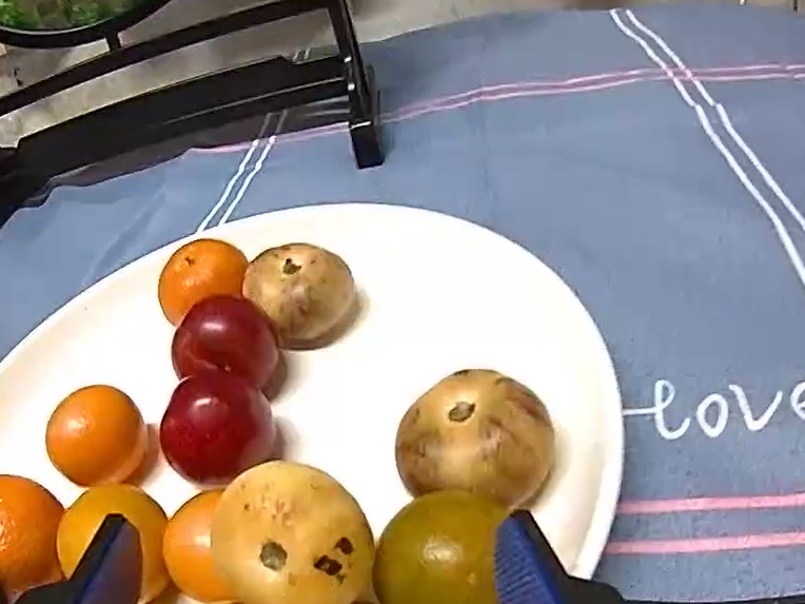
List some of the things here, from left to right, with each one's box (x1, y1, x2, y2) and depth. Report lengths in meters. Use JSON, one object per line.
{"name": "orange tangerine", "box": [45, 385, 149, 487], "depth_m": 0.216}
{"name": "orange tangerine", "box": [158, 237, 248, 327], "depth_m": 0.268}
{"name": "orange tangerine", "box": [163, 489, 232, 603], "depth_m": 0.167}

